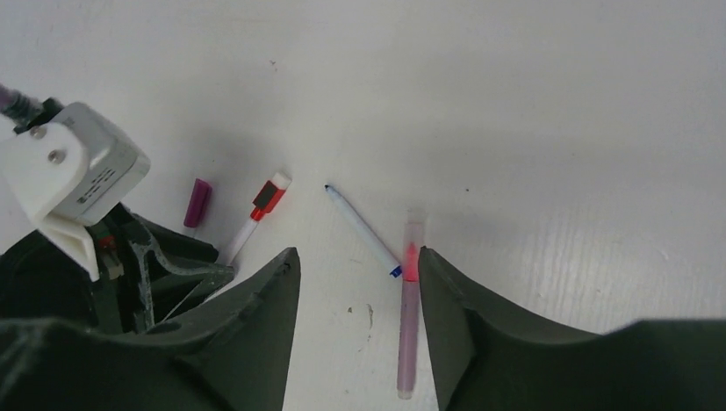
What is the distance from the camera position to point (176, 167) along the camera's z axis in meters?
0.34

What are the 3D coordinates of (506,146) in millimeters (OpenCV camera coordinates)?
(95, -39, 248)

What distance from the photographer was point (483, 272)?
250 millimetres

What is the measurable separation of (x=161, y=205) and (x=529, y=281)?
31.3cm

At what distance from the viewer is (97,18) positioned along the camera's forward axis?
39.0 cm

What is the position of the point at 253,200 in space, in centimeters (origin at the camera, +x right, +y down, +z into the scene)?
(-8.7, -0.4, 29.9)

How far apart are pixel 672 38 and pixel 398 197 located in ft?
0.62

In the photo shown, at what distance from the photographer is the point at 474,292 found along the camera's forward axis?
0.319ft

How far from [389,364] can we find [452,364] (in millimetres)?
196

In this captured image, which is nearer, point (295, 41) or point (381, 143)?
point (381, 143)

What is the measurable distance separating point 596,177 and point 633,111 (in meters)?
0.04

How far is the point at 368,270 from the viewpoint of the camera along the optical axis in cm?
27.7

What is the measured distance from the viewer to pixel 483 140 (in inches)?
9.99

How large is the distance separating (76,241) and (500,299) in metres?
0.19

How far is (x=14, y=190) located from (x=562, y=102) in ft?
0.96

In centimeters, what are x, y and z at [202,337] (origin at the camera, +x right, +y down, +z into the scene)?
(-2.6, 2.2, 6.2)

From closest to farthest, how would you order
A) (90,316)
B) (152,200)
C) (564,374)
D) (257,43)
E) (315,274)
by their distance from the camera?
(564,374), (90,316), (315,274), (257,43), (152,200)

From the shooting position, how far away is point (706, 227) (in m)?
0.21

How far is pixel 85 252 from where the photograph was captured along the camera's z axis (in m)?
0.18

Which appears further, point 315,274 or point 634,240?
point 315,274

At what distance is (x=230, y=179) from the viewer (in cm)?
32.2

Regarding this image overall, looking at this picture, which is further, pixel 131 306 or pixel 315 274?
pixel 315 274

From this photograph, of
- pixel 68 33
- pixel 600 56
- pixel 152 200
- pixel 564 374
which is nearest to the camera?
pixel 564 374
